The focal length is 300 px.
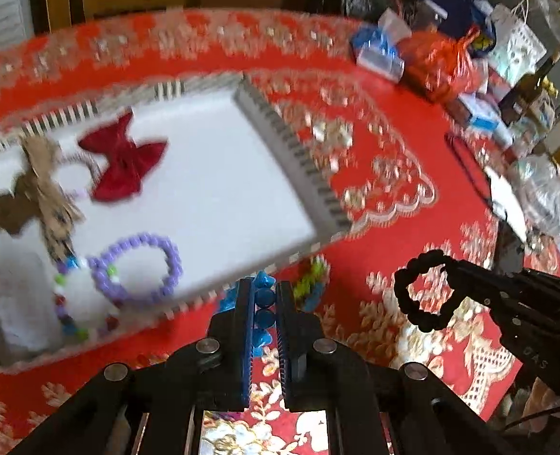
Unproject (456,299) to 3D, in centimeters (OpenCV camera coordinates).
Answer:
(12.6, 5.1, 17.9)

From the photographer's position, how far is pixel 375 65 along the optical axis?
512 mm

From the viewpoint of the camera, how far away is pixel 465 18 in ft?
1.64

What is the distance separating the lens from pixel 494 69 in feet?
2.02

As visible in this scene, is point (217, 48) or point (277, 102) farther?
point (217, 48)

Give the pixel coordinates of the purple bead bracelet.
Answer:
(142, 266)

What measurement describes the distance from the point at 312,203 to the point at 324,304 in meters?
0.10

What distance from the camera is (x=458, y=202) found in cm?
40.7

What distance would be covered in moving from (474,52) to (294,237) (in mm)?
813

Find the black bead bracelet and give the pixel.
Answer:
(425, 295)

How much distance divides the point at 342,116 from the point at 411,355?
329 millimetres

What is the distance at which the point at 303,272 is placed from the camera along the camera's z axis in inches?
10.55

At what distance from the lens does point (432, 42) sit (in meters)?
0.47

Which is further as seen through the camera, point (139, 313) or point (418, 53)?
point (418, 53)

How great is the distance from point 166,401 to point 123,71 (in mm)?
417

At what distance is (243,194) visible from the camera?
286 mm

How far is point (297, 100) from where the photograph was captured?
393 mm

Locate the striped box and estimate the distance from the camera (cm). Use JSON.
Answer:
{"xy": [295, 175], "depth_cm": 30.7}

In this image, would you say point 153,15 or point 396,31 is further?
point 396,31

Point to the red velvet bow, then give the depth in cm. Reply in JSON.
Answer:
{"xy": [122, 165], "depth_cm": 24.0}

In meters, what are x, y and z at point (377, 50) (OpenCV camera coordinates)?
(0.196, -0.346, 0.486)
